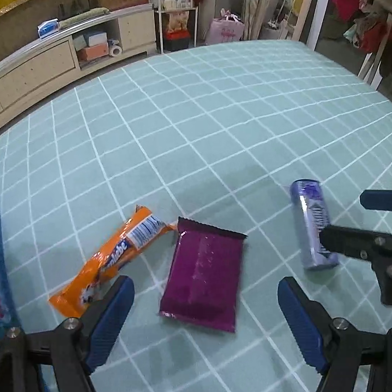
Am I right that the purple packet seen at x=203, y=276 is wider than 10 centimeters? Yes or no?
No
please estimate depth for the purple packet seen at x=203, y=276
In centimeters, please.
About 14.6 centimeters
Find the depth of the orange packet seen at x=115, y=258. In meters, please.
About 0.139 meters
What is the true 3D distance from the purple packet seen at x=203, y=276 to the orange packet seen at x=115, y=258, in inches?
About 2.4 inches
